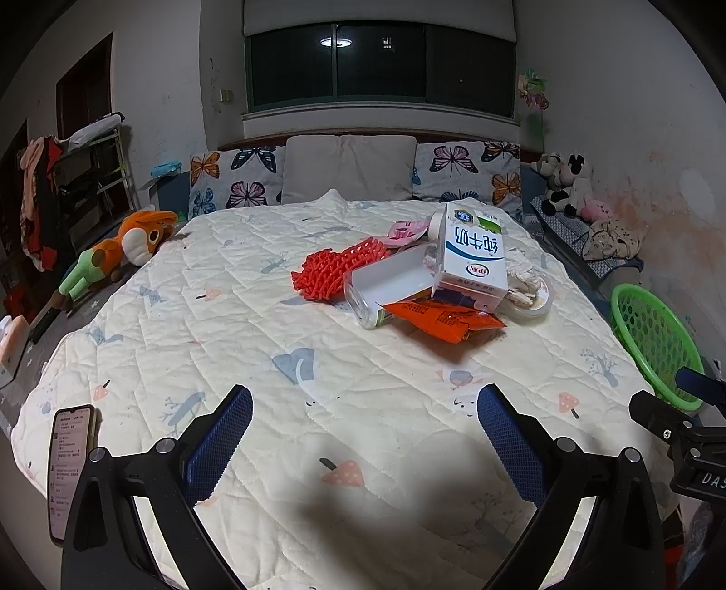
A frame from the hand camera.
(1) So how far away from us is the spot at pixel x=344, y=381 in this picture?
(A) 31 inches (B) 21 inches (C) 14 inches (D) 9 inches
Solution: (D)
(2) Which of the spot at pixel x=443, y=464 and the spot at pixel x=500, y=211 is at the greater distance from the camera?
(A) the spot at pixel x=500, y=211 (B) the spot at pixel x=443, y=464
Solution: (A)
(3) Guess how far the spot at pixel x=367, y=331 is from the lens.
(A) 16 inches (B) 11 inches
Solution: (B)
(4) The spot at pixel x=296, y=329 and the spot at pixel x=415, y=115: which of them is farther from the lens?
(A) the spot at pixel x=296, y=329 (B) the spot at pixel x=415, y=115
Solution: (B)
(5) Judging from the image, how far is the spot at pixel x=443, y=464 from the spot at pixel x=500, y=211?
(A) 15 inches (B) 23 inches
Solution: (B)
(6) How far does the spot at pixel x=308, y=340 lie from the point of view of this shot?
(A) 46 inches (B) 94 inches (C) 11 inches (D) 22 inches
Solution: (C)
